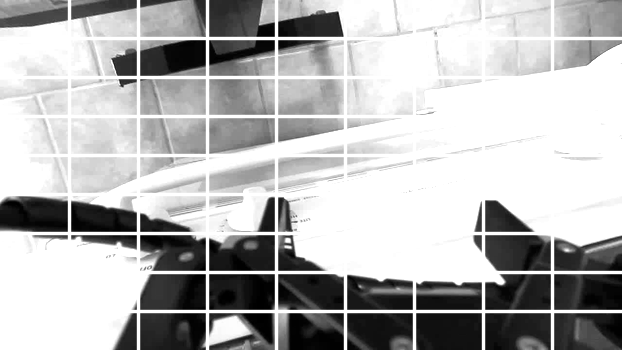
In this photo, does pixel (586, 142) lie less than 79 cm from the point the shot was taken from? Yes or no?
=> Yes.
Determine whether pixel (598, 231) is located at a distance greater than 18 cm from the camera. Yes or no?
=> Yes.
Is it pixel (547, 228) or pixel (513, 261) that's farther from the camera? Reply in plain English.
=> Looking at pixel (547, 228) and pixel (513, 261), the one further back is pixel (547, 228).
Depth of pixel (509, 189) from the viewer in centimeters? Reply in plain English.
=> Looking through the camera, pixel (509, 189) is about 33.0 cm away.
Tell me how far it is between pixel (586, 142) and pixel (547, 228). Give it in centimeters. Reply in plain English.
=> Pixel (586, 142) and pixel (547, 228) sit about 11.3 cm from each other.
